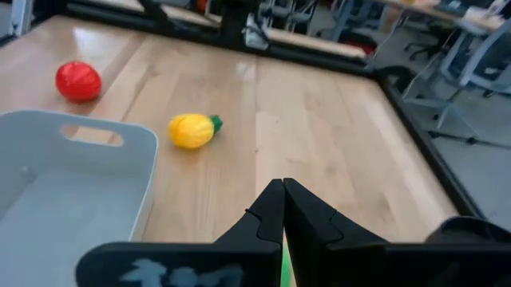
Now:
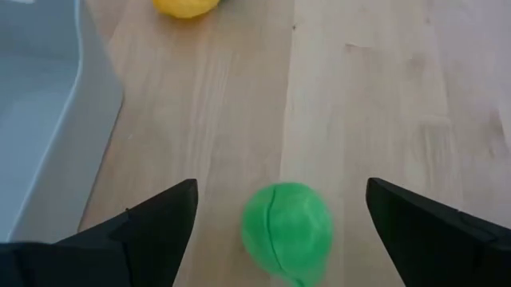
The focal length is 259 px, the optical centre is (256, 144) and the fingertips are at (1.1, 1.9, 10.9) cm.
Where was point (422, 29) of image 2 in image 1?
[333, 149]
